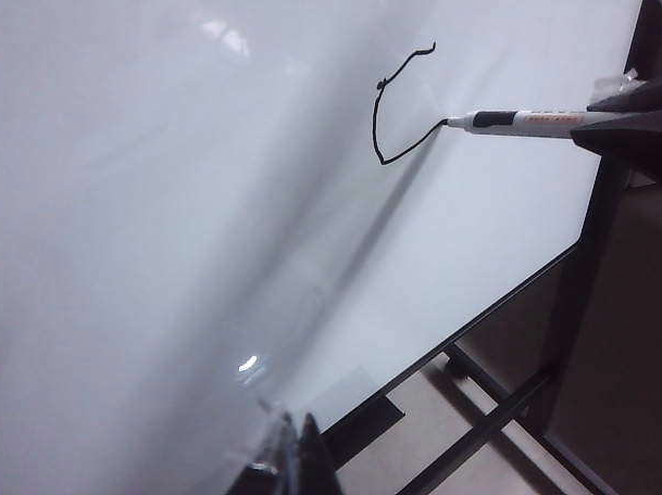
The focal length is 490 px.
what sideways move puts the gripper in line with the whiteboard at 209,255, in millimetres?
70 mm to the left.
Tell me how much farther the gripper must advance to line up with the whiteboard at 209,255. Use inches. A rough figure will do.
7 in.
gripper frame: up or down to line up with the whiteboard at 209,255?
Down.
